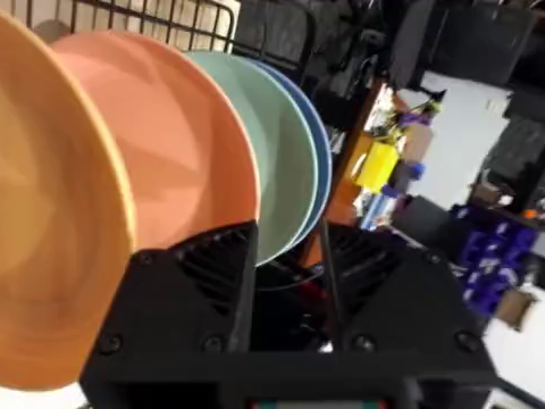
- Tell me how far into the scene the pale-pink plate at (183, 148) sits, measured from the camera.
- 9.9 in
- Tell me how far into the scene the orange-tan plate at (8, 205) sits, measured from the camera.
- 8.1 in
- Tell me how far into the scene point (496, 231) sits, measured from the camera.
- 171.3 in
